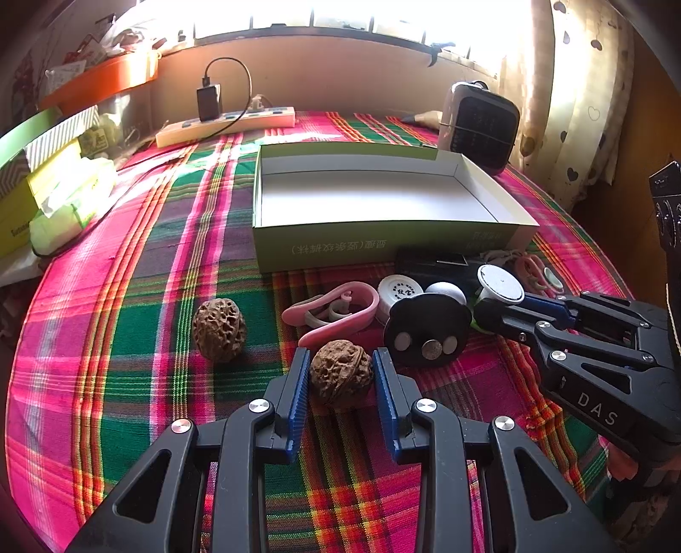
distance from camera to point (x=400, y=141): 38 cm
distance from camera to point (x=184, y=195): 22 cm
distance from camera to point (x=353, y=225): 15 cm
